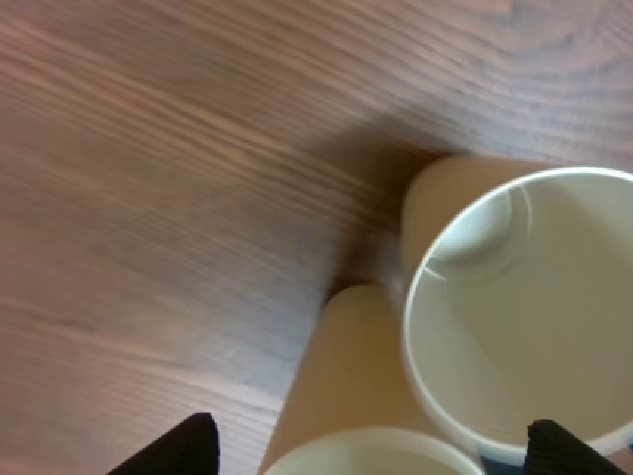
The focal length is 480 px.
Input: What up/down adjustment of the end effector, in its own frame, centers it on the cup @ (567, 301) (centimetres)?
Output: Move the gripper 3.6 cm down.
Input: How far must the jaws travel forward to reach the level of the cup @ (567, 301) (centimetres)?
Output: Approximately 11.6 cm.
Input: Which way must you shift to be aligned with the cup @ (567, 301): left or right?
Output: For the cup @ (567, 301), it's right.
